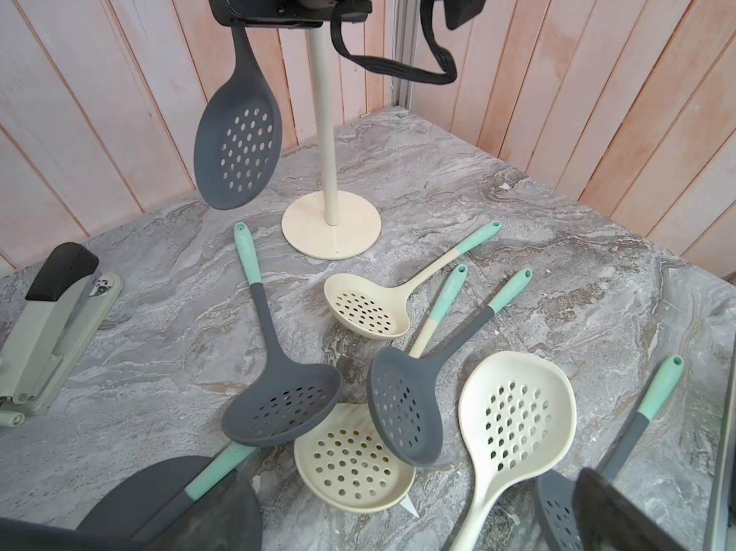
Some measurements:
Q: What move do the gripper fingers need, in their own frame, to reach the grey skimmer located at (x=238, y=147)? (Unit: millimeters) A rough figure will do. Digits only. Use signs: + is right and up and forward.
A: -138, +71, +224
